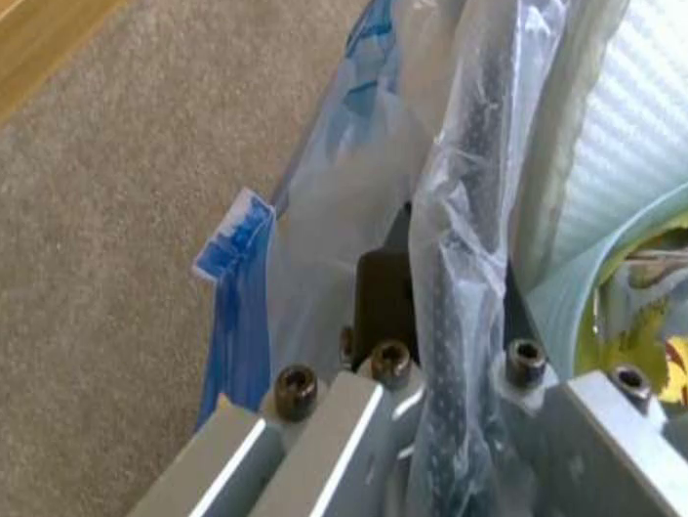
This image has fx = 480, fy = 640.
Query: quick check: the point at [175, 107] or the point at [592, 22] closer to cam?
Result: The point at [592, 22]
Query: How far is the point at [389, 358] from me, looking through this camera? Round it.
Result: Approximately 0.10 metres
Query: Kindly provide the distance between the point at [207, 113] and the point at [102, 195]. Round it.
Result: Approximately 0.11 metres
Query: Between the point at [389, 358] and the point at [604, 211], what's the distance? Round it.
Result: Approximately 0.08 metres
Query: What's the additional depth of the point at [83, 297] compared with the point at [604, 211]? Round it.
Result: Approximately 0.27 metres
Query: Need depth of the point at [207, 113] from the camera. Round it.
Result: Approximately 0.47 metres
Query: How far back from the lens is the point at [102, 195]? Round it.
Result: Approximately 0.43 metres
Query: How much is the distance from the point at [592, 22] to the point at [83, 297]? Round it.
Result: Approximately 0.41 metres
